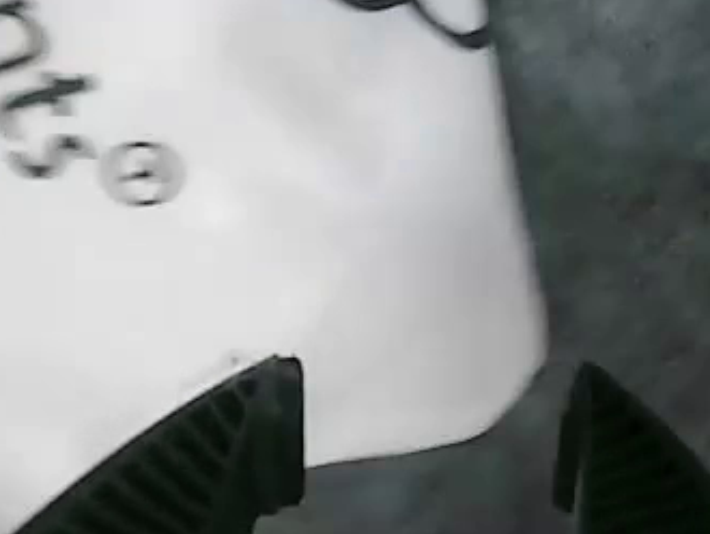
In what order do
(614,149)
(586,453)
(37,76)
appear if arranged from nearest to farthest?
(586,453), (37,76), (614,149)

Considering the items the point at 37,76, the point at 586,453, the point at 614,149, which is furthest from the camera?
the point at 614,149

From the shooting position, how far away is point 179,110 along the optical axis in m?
0.186

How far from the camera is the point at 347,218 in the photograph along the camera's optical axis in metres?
0.198

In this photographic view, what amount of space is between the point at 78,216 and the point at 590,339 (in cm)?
11.1

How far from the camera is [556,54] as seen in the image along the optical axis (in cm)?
19.4

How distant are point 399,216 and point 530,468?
0.067 m

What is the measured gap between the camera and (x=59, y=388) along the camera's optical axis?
199 mm

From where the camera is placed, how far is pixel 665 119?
0.202 m

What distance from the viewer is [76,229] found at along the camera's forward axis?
0.622 feet

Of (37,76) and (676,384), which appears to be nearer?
(37,76)

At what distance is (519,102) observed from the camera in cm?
19.6

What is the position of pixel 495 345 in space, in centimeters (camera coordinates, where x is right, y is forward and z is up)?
(3.1, 21.1, -1.7)

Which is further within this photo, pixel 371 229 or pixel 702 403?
pixel 702 403

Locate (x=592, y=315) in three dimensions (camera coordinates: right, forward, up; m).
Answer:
(0.052, 0.212, -0.011)

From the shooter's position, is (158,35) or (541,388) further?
(541,388)

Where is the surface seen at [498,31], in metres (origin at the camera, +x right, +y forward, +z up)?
(0.029, 0.191, 0.047)

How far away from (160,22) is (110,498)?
0.106 m

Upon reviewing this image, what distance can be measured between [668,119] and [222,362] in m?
0.106

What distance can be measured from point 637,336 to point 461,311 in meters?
0.041

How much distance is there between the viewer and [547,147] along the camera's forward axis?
0.200 m

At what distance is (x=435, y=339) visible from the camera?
208 millimetres

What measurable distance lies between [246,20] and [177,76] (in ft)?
0.055
